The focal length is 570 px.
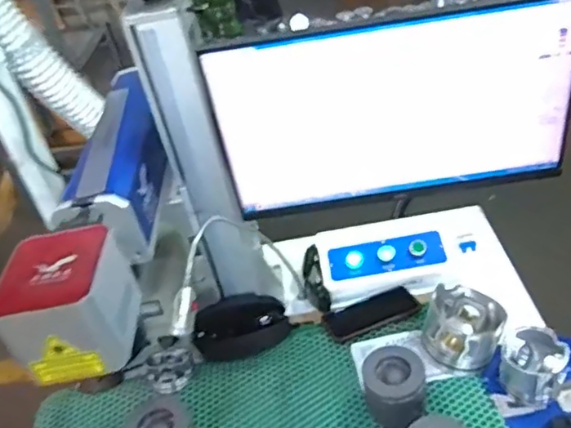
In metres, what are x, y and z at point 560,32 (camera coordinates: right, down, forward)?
(0.357, -0.236, 0.724)

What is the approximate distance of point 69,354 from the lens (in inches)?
22.22

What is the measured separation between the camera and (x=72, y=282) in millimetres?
566

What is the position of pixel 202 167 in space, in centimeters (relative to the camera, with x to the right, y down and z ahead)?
(-12.2, -6.8, 85.6)

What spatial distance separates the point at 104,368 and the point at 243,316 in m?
0.42

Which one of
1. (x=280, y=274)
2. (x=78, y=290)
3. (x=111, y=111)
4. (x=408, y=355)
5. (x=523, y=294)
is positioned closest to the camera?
(x=78, y=290)

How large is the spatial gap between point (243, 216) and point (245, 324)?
20.8 centimetres

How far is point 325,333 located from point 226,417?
0.21 metres

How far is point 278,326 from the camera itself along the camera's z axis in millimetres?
998

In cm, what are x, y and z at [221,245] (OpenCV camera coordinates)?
(-11.2, 5.5, 101.4)

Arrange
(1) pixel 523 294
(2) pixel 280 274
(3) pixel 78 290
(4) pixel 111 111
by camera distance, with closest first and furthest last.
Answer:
(3) pixel 78 290
(4) pixel 111 111
(1) pixel 523 294
(2) pixel 280 274

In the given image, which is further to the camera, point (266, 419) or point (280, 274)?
point (280, 274)

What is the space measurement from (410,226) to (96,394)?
659 mm

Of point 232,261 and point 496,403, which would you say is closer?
point 496,403

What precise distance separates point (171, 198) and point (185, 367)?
279 mm

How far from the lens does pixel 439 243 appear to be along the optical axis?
1070mm

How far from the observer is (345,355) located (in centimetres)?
93.0

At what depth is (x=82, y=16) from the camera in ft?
8.80

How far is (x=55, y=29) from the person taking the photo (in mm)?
2658

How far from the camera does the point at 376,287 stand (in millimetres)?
1056

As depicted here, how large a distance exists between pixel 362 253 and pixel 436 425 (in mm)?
418

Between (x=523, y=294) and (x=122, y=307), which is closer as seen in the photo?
(x=122, y=307)

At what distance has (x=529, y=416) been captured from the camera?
0.82 metres
